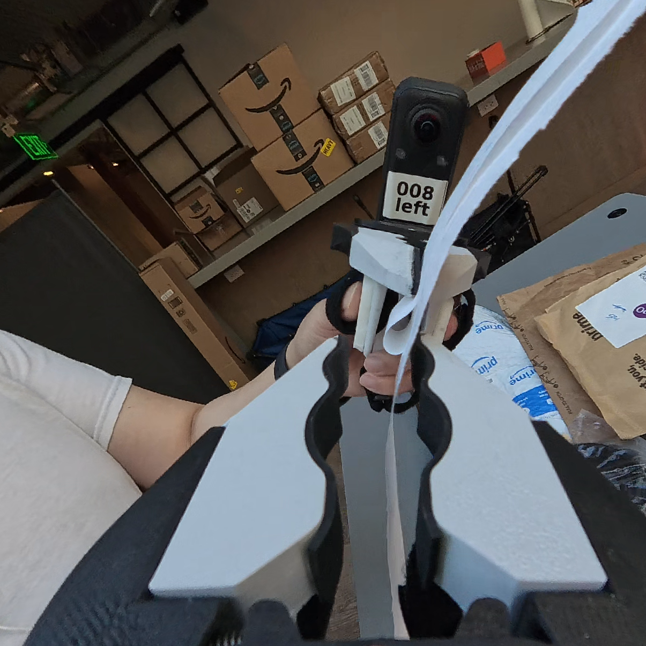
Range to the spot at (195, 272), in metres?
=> Looks like 2.691 m.
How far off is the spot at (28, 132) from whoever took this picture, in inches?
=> Its depth is about 172.0 in.
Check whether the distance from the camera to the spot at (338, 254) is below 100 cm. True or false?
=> false
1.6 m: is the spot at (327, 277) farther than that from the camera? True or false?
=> true
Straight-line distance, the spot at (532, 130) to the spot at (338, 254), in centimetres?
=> Straight line: 281.3 cm.
